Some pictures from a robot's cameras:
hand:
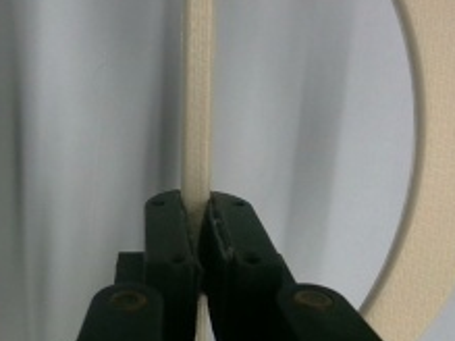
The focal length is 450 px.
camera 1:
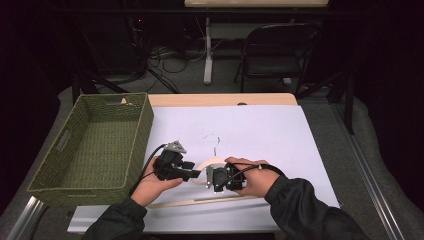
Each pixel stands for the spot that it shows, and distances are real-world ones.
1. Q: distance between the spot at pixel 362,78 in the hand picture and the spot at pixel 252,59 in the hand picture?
About 2.1 inches
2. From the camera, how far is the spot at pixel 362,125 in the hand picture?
About 8.1 inches
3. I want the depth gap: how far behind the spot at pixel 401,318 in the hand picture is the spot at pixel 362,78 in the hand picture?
About 4.2 inches
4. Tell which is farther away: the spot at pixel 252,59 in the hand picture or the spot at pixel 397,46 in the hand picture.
The spot at pixel 397,46 in the hand picture
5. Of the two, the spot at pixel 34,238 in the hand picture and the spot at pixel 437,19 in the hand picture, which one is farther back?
The spot at pixel 34,238 in the hand picture
